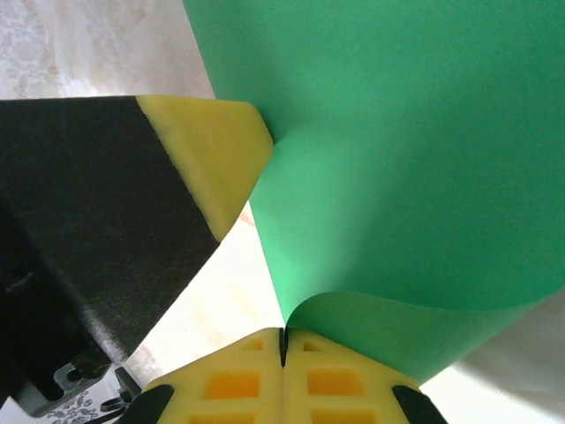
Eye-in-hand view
Question: Estimate the distance between the camera and the spot at pixel (252, 295). (in cm)
Answer: 14.8

Question: Work out how far the spot at pixel (252, 27) is from the camera's viewpoint. (in cm)
Answer: 9.6

Question: Camera-to-spot at pixel (535, 169) range (cm)?
Answer: 6.0

Question: How much distance separates the camera from the spot at pixel (43, 292) (cm)?
Answer: 7.1

Question: Depth ordering question: the spot at pixel (217, 80) in front of the spot at pixel (456, 94) relative to the camera?
Answer: no

Question: How far is the spot at pixel (262, 72) from where the picture was taken (cm)?
Answer: 9.9

